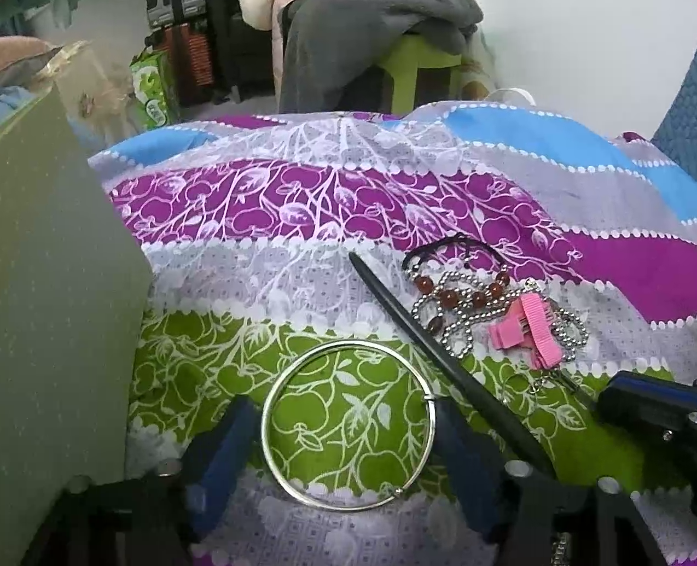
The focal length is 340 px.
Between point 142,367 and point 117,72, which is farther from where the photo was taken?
point 117,72

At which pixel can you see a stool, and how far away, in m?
(418, 62), 0.494 m

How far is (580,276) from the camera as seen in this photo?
0.144 m

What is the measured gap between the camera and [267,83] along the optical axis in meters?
1.266

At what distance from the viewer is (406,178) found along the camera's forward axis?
19.6 cm

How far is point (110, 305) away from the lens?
0.358 feet

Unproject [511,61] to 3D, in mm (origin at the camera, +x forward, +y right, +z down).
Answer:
(553, 350, -489)

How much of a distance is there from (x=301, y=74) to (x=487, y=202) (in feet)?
1.911

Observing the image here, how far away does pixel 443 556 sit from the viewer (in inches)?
3.28

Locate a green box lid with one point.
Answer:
(11, 301)

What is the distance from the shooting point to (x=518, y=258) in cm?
16.9

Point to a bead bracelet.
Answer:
[460,285]

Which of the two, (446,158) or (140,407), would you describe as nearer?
(140,407)

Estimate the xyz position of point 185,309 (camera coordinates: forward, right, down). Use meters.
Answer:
(0.141, -0.074, 0.011)

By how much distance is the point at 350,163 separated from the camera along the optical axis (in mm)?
196

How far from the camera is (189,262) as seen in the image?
15.8 centimetres

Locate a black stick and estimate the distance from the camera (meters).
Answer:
(438, 357), 0.130 meters

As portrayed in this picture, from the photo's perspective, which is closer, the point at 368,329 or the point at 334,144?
the point at 368,329

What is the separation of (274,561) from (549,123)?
1.070 feet

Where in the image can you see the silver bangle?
(348, 426)

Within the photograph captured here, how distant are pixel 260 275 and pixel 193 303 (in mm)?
34

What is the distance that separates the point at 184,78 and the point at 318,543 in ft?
5.384

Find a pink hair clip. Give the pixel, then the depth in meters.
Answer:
(527, 322), 0.136 meters
